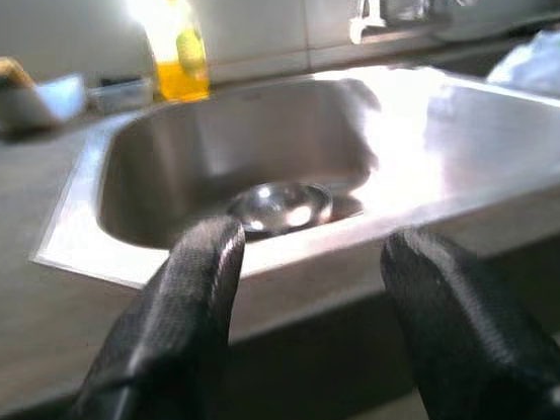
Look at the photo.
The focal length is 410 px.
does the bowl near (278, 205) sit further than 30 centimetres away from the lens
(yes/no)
Yes
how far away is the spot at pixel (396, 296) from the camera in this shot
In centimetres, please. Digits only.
9.8
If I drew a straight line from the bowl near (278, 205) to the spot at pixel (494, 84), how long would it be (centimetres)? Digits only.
31.3
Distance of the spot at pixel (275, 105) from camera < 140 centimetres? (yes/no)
Yes
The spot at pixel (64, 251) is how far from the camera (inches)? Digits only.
9.1
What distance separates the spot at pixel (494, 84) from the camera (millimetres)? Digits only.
463
